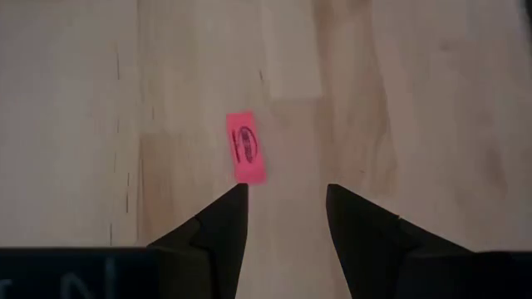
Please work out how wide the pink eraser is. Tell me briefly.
Measured across, the pink eraser comes to 2.1 centimetres.
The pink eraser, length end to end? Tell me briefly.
Along its longest axis, the pink eraser measures 5.2 centimetres.
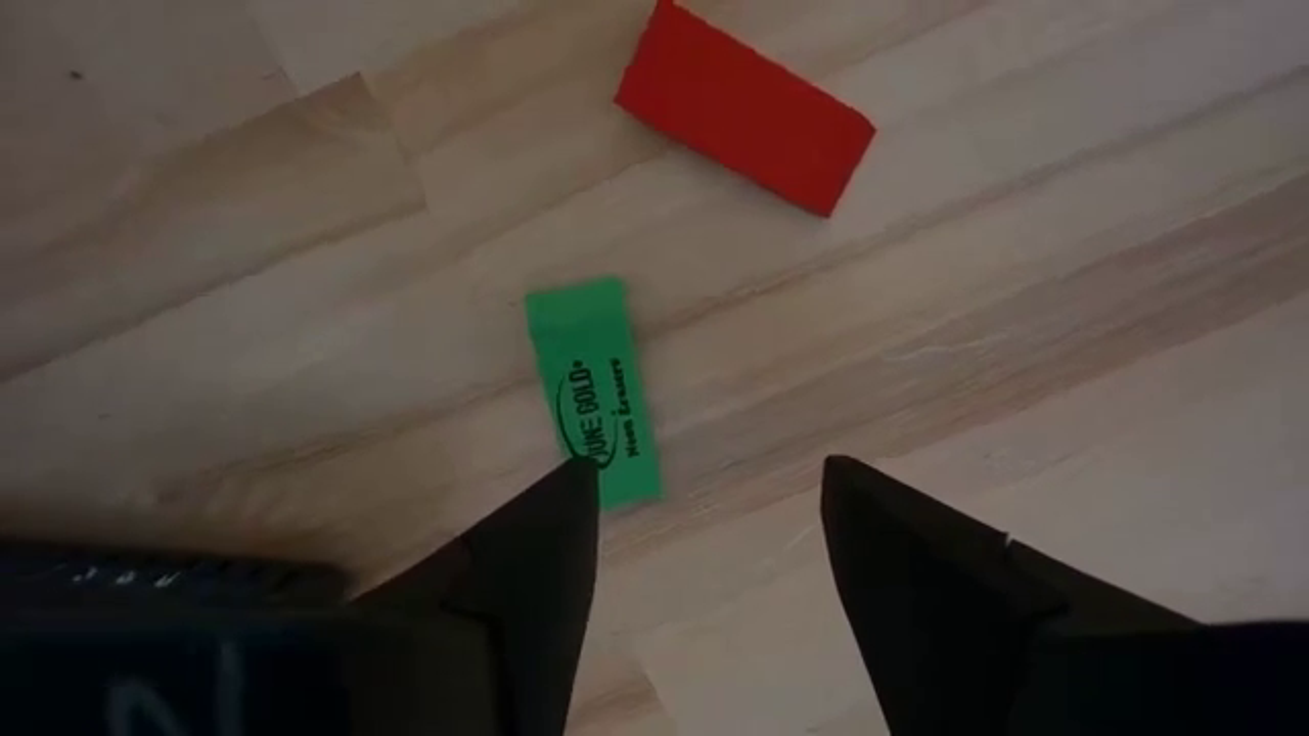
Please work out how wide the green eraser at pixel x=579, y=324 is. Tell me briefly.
Measured across, the green eraser at pixel x=579, y=324 comes to 1.9 centimetres.
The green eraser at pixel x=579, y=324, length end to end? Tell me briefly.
Along its longest axis, the green eraser at pixel x=579, y=324 measures 5.0 centimetres.
